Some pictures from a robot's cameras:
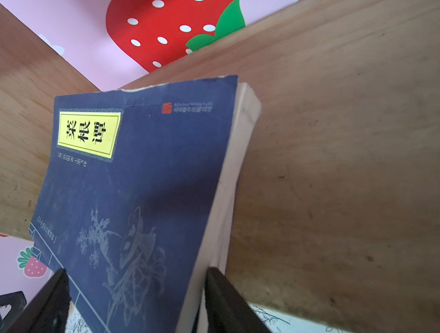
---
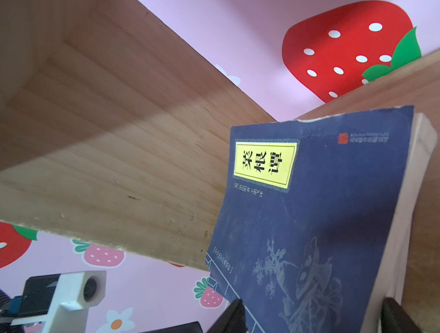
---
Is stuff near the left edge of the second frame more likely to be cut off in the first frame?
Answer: Yes.
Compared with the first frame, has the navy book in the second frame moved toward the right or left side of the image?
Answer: Right.
